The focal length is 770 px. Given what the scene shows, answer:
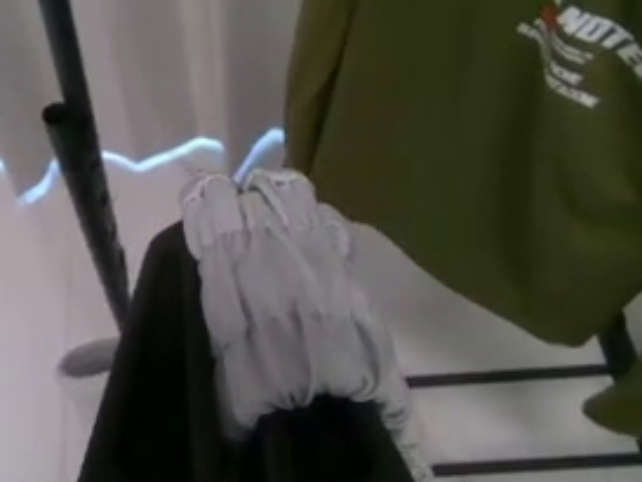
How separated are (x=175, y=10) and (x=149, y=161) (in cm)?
35.4

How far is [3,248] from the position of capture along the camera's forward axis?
4.469ft

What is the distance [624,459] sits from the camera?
4.114 feet

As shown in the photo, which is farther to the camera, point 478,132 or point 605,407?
point 605,407

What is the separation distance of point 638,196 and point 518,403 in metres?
0.70

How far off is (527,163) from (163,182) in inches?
35.82

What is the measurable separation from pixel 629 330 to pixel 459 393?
0.31 metres

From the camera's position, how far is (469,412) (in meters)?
1.27

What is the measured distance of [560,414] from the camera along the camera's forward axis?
1.28 metres

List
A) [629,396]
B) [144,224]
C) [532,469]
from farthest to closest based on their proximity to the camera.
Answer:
[144,224]
[532,469]
[629,396]

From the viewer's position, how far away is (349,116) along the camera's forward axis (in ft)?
2.55

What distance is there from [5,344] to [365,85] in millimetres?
841

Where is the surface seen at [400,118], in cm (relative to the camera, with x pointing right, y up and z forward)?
(7.0, 11.5, 76.0)

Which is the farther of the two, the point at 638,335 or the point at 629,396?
the point at 638,335

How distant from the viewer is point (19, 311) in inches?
50.92

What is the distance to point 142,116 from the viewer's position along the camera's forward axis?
4.670 ft

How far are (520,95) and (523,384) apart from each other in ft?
2.43

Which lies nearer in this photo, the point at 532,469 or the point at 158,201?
the point at 532,469

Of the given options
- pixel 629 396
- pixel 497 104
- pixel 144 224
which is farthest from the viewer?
pixel 144 224

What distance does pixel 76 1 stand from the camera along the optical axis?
3.857ft

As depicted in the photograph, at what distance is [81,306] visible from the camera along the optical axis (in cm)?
131.4

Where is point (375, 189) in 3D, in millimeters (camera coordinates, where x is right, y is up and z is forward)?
(51, 54, 844)

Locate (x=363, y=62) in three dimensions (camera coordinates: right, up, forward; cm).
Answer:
(3.4, 16.3, 73.1)
